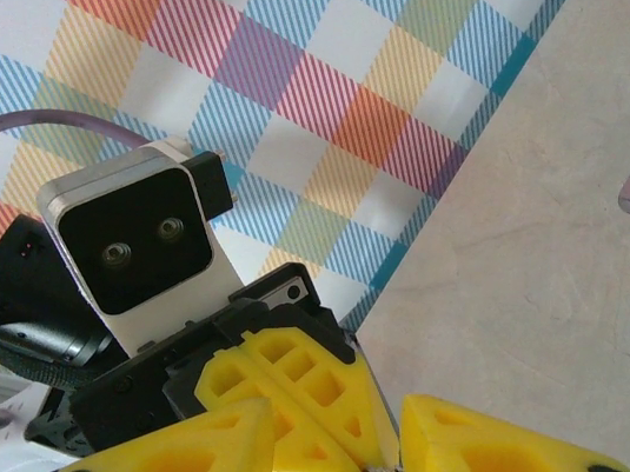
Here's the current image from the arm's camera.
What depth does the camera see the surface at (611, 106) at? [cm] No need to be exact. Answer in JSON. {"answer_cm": 44}
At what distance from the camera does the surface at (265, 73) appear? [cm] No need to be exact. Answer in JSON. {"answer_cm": 60}
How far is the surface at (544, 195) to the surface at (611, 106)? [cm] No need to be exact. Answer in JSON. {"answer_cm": 10}
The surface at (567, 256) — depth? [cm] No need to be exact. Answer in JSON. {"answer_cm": 42}
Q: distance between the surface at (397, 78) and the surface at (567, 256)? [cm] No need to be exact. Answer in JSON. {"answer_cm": 34}
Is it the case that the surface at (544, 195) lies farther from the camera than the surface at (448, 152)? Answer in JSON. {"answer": false}
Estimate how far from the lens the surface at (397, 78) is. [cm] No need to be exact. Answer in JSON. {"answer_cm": 63}
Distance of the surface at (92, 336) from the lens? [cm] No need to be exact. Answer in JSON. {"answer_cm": 21}
